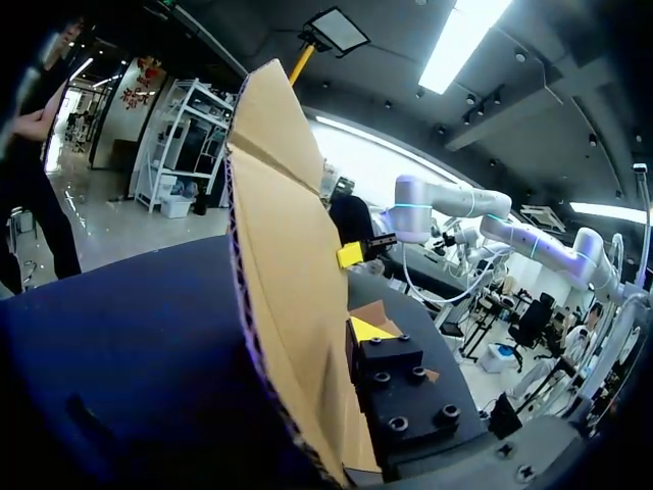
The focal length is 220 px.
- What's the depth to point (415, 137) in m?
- About 4.07 m.
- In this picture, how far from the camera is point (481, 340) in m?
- About 1.70 m.
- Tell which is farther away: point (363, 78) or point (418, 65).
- Point (363, 78).
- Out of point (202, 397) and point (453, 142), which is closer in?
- Point (202, 397).
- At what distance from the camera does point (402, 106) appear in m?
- About 3.79 m.
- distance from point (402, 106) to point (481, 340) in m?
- About 4.46 m.
